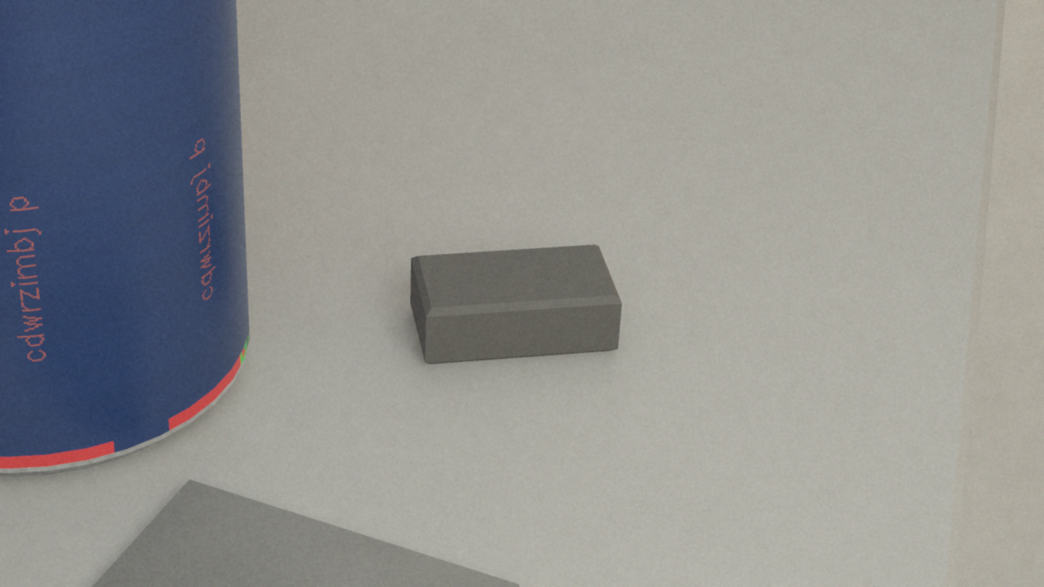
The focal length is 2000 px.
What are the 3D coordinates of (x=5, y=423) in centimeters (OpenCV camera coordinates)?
(-8.3, 2.1, 32.0)

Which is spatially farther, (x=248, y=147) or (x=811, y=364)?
(x=248, y=147)

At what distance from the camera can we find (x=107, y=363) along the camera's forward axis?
32.0cm

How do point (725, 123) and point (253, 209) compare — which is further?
point (725, 123)

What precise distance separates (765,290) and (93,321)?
136 mm

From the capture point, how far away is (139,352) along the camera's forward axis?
0.32m

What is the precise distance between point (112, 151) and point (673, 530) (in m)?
0.11

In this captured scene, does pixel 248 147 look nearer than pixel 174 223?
No

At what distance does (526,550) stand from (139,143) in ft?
0.29

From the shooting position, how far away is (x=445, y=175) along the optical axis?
41.9 cm

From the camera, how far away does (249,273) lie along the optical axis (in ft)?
1.26

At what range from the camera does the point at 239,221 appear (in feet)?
1.11

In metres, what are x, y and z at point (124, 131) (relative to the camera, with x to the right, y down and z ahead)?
(-0.060, -0.024, 0.300)

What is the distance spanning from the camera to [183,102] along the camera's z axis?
30.7 cm

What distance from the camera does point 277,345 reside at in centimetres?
36.6

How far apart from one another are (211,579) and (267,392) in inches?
2.04

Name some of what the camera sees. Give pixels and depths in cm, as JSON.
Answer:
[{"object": "block", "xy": [514, 304], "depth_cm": 35.8}]

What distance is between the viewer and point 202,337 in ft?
1.09
